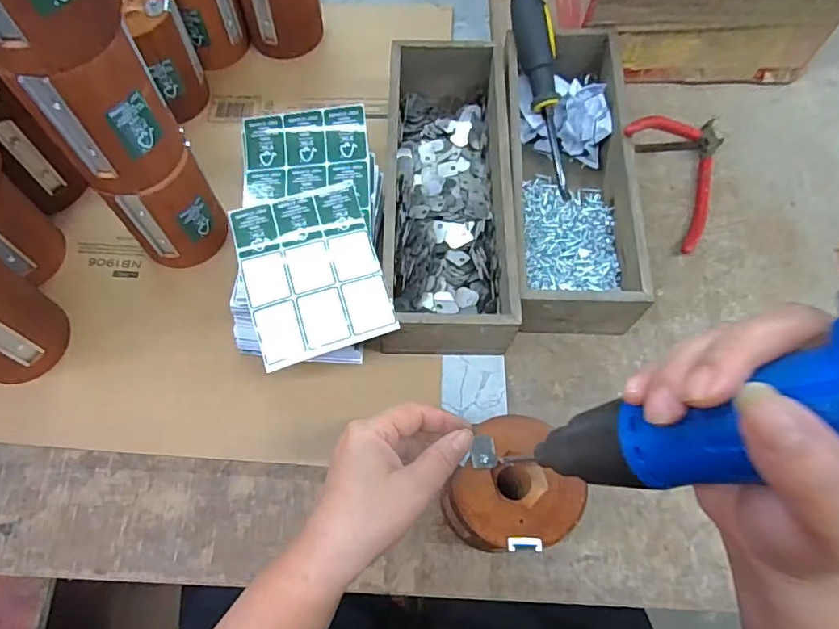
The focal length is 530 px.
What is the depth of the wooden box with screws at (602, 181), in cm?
46.1
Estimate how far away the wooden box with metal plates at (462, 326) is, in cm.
45.4
